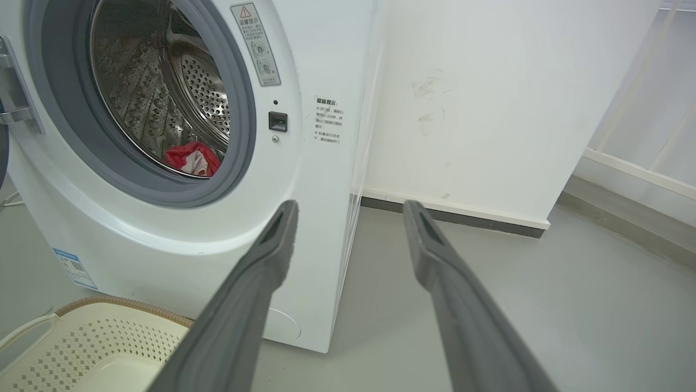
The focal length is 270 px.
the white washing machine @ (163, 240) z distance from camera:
47.0 centimetres.
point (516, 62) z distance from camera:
74.8 centimetres.
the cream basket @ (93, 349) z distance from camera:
47.1 centimetres.
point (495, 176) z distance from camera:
91.4 centimetres.
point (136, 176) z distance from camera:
44.2 centimetres.
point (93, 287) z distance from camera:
58.3 centimetres.
